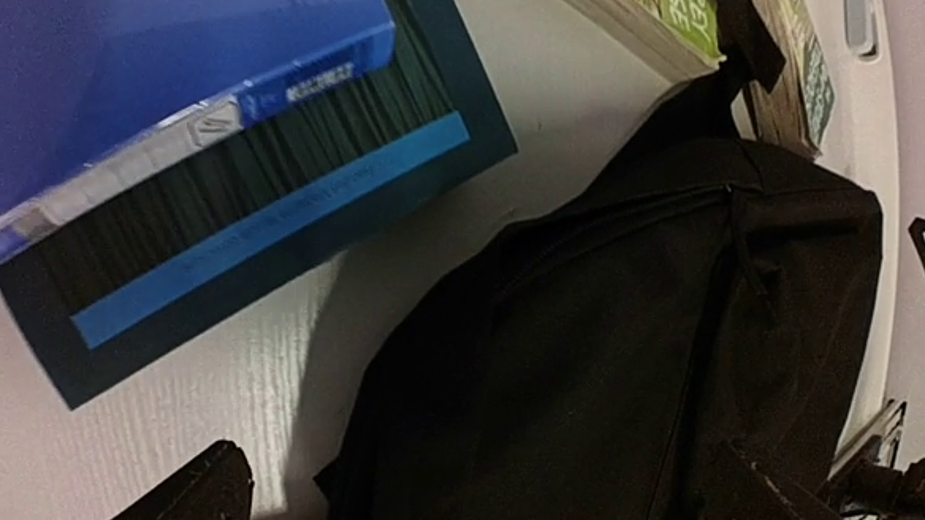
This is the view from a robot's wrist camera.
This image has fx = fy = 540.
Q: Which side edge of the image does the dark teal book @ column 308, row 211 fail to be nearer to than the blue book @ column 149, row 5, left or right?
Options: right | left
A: left
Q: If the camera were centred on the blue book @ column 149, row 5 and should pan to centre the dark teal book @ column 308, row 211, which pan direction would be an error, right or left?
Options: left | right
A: left
